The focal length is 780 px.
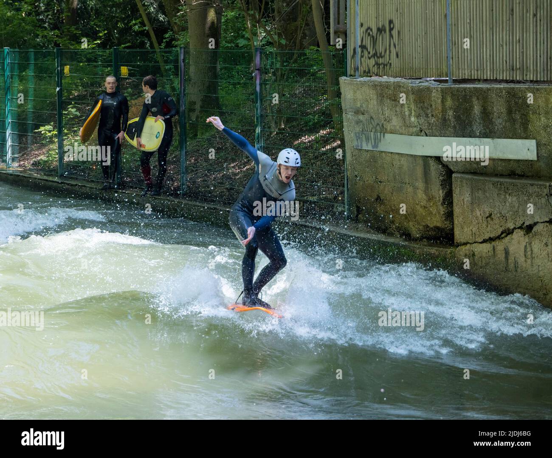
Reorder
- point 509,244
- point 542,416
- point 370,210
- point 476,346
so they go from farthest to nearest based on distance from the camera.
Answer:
1. point 370,210
2. point 509,244
3. point 476,346
4. point 542,416

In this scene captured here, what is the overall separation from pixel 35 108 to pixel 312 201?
7.41 meters

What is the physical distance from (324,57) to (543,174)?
4.21 metres

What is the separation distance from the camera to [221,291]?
945 cm

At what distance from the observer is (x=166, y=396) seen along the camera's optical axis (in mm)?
6719

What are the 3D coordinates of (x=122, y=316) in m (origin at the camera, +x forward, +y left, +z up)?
(8.78, 1.72, -0.98)

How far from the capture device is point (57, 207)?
14.3m

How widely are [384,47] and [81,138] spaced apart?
6.56 meters

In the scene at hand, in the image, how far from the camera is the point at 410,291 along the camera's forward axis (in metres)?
9.30

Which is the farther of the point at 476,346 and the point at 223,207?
the point at 223,207

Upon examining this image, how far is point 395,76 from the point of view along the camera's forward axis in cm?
1083

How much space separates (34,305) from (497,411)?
534cm

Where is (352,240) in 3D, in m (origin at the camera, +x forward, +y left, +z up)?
(10.93, -1.06, -0.16)

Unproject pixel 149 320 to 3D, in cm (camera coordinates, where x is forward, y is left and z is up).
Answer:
(867, 140, -102)

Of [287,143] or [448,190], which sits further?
[287,143]

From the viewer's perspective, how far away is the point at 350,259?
35.3ft

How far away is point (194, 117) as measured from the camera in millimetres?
13594

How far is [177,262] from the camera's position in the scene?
10.8 meters

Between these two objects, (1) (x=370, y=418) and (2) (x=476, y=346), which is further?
(2) (x=476, y=346)

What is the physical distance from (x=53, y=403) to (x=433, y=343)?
371 cm

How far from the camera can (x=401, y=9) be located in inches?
417

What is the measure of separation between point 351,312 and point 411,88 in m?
3.10

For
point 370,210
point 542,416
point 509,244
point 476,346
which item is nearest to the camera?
point 542,416
